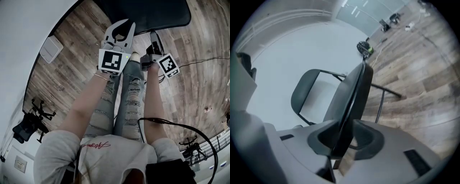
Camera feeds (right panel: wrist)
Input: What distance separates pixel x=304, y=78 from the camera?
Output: 41.1 centimeters
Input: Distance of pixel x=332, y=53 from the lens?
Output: 79.7 centimeters
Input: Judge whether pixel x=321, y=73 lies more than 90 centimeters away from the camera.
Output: nope
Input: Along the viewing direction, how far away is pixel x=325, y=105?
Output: 54.9 centimeters
